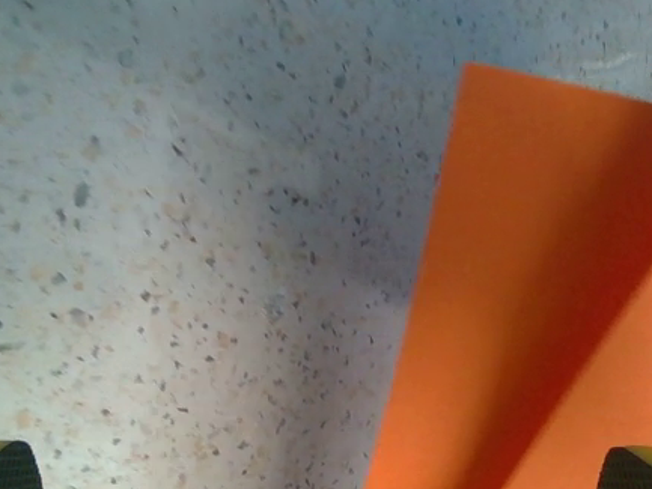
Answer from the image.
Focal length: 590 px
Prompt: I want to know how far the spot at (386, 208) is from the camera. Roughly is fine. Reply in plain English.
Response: The z-distance from the camera to the spot at (386, 208) is 0.20 meters.

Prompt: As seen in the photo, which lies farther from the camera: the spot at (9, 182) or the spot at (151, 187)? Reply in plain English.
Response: Between the spot at (9, 182) and the spot at (151, 187), the object deeper in the scene is the spot at (151, 187).

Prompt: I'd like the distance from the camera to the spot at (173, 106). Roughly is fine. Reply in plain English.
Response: The estimated depth of the spot at (173, 106) from the camera is 0.15 meters.

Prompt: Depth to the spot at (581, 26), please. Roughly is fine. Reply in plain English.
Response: Along the camera's viewing axis, the spot at (581, 26) is 0.27 meters out.

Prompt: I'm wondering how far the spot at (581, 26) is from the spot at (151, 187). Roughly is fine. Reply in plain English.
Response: The real-world distance between the spot at (151, 187) and the spot at (581, 26) is approximately 0.22 meters.

